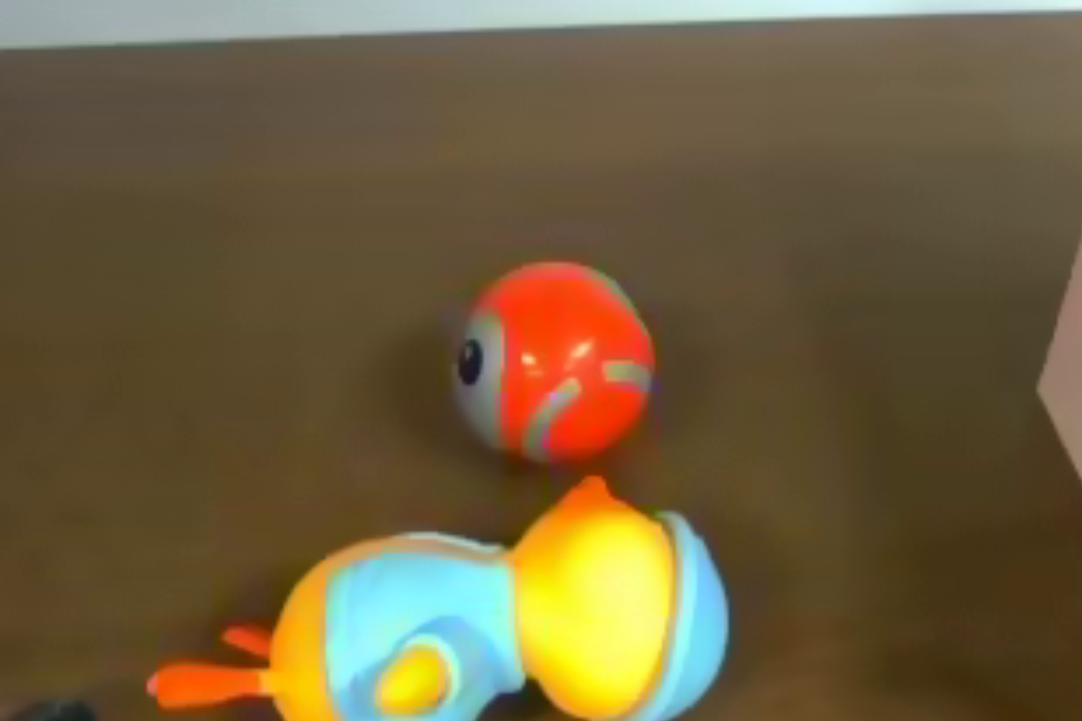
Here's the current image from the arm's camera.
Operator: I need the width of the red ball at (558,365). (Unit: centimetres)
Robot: 5.5 centimetres
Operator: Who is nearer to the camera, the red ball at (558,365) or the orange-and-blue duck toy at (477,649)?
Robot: the orange-and-blue duck toy
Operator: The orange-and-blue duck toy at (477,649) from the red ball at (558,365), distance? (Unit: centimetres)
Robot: 9.2 centimetres
